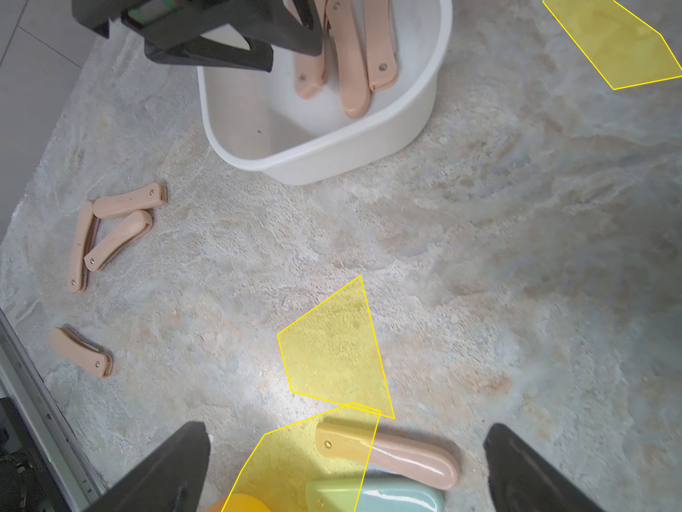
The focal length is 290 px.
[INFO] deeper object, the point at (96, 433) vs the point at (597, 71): the point at (96, 433)
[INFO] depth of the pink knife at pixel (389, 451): 19.3 centimetres
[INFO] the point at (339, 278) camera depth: 23.1 centimetres
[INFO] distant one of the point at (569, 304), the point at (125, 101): the point at (125, 101)
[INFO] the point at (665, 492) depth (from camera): 14.9 centimetres
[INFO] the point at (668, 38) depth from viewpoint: 17.6 centimetres
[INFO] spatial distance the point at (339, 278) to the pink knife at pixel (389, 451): 12.1 centimetres
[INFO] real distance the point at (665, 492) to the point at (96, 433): 47.7 centimetres
